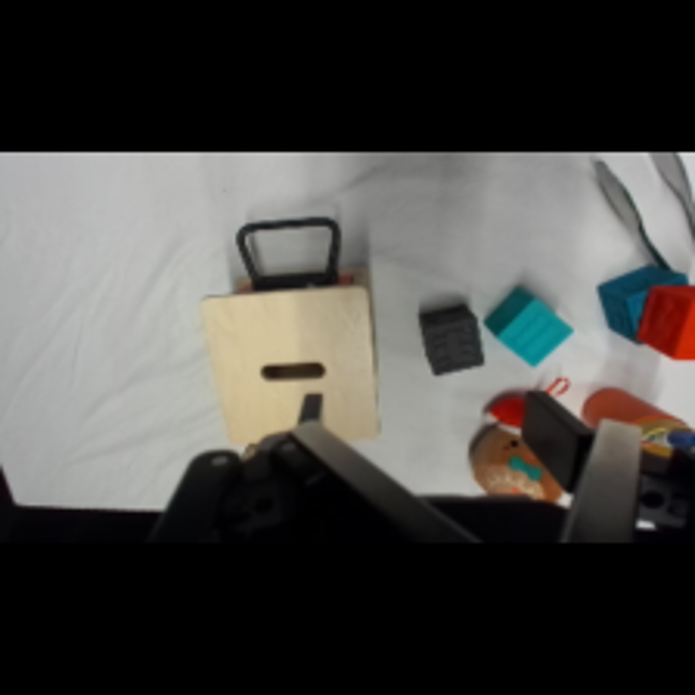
Question: Is the teal cube located at (529,324)'s width under 37mm? Return a boolean.
Answer: false

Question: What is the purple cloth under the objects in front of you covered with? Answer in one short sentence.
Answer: The cloth isn't purple but white, and it has various objects on it, including some blocks.

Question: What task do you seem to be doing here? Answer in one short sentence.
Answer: I seem to be handling or sorting small objects on a white cloth, though the exact goal isn't clear.

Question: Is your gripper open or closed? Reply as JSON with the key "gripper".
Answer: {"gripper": "open"}

Question: Looking at this photo, what's the depth of the teal cube located at (529,324)? Answer in a sentence.
Answer: In camera coordinates, the teal cube located at (529,324) has a depth of 393mm.

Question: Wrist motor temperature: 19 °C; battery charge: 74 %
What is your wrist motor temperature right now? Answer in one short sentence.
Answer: My wrist motor temperature is 19 °C.

